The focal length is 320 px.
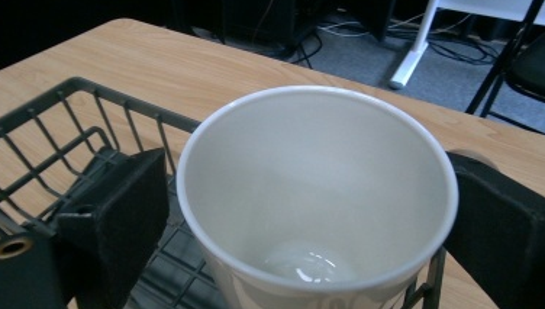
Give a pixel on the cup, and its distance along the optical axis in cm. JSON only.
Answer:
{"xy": [319, 174], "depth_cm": 13.3}

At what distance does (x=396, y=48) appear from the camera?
1.721 metres

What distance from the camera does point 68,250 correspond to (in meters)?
0.061

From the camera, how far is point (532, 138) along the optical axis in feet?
1.044

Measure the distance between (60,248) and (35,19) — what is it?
122.4 centimetres

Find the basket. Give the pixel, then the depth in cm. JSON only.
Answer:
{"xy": [64, 134], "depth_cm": 31.6}

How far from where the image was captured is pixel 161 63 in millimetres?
418

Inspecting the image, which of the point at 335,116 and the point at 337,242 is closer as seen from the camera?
the point at 335,116

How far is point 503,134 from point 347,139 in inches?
11.31

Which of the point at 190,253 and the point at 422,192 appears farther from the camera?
the point at 190,253

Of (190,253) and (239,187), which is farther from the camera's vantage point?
(190,253)

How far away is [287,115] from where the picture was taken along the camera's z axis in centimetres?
11.9

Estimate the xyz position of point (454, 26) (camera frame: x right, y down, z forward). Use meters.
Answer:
(1.008, -0.708, 1.759)

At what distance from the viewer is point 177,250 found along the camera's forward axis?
19.9 cm

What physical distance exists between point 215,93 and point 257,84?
0.053m

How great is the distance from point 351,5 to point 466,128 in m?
1.629

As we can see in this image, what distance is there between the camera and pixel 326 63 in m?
1.607

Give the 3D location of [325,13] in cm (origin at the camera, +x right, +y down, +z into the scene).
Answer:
(30.6, -81.6, 182.5)

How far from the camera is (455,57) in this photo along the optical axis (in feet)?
5.362
